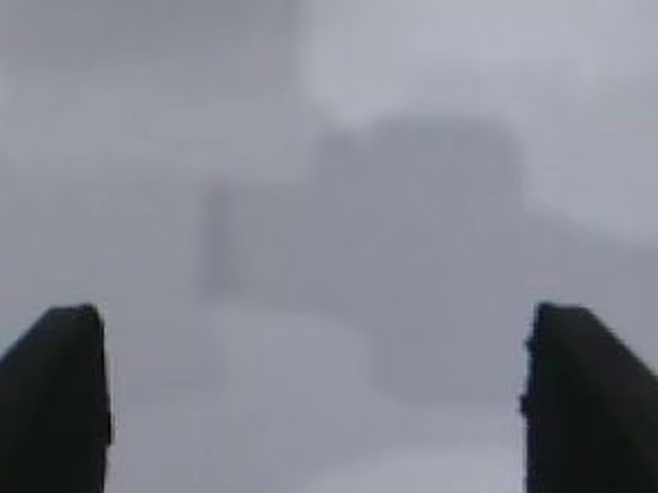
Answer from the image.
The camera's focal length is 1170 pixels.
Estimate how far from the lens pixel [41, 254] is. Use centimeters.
18.9 cm.

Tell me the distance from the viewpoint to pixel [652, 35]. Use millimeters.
182 mm.

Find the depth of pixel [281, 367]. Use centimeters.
19.5 cm.

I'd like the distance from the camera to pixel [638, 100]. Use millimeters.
185 mm.

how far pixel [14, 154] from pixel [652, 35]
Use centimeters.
10.3 cm.

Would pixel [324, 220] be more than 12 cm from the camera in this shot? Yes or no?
Yes.

